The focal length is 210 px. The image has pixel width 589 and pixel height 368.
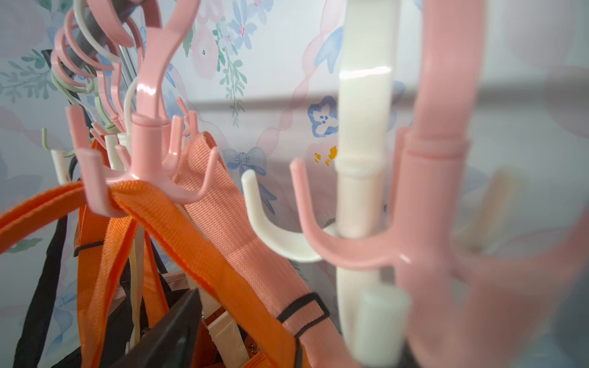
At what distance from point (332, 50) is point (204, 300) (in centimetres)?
33.3

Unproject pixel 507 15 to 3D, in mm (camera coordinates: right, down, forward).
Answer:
(203, -141, 185)

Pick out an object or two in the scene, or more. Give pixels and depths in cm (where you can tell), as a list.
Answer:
- pink hook [149, 153]: 9.3 cm
- cream hook [363, 134]

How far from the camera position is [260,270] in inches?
6.18

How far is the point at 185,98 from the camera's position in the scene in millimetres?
523

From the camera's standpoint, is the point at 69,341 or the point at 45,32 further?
the point at 69,341

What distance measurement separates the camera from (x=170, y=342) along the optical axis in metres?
0.07

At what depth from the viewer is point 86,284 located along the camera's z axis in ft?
0.89

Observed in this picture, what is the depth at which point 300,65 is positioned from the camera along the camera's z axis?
31.5 cm

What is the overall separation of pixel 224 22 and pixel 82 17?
0.31 metres

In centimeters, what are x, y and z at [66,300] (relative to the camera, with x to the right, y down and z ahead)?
(-62.0, 31.5, 59.3)

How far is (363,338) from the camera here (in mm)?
65

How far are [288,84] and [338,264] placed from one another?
1.078ft

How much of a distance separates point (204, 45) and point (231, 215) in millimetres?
415

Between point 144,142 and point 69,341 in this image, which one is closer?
point 144,142

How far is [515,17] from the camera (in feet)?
0.60

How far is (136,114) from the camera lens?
8.8 centimetres

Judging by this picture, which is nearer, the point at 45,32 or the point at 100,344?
the point at 100,344
